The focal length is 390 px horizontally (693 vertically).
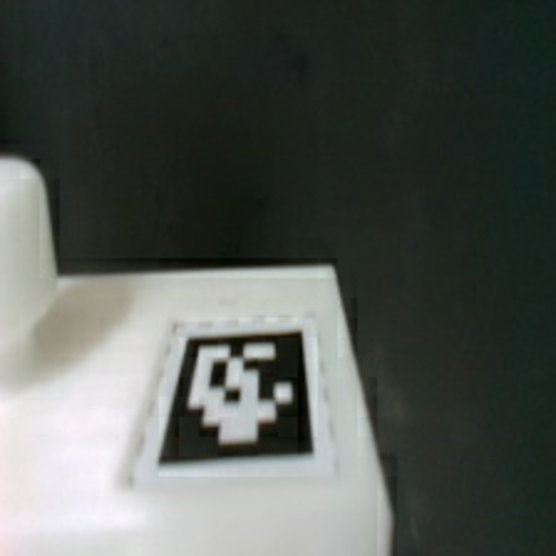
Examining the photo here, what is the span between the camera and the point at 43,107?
12.5cm

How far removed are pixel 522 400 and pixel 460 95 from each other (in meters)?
0.072

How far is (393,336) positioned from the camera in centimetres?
14.4

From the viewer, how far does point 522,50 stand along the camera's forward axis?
126mm

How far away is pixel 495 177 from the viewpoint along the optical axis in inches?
5.26

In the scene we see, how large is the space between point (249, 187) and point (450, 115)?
68 mm

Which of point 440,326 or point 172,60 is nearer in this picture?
point 172,60

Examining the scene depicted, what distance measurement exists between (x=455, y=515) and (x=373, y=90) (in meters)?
0.102

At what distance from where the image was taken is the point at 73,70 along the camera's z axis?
0.403 ft

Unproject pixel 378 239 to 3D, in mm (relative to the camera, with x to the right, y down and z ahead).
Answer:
(34, -7, 137)

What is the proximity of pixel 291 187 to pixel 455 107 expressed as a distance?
0.182 ft

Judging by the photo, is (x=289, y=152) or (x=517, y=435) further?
(x=517, y=435)

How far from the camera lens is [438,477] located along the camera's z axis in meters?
0.156

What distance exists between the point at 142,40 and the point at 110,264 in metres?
0.044

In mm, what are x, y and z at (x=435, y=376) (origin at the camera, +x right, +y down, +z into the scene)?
(58, 22, 147)

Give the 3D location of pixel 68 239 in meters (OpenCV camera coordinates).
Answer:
(-0.072, -0.006, 0.133)

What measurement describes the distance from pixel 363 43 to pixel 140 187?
0.077m

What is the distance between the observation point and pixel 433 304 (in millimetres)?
142

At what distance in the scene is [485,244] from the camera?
138 mm

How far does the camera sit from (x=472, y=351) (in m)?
0.146
